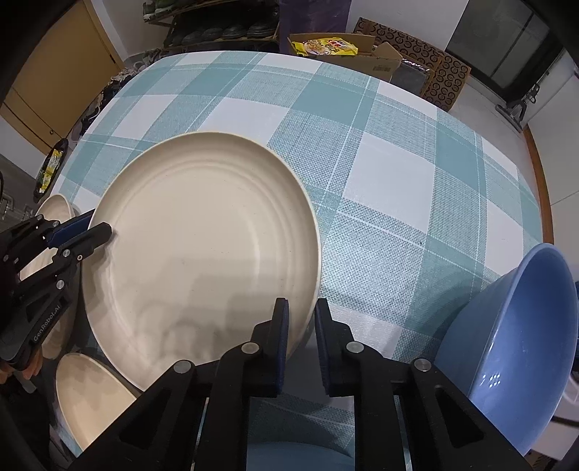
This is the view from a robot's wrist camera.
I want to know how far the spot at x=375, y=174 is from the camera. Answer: Approximately 17.0 cm.
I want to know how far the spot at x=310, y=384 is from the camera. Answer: Approximately 13.5 cm.
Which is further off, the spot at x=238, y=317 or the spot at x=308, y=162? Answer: The spot at x=308, y=162.
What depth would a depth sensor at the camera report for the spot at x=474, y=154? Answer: Approximately 18.2 cm.
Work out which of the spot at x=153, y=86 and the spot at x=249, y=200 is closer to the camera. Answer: The spot at x=249, y=200.
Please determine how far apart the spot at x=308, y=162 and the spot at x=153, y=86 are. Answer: Approximately 27.6 cm.
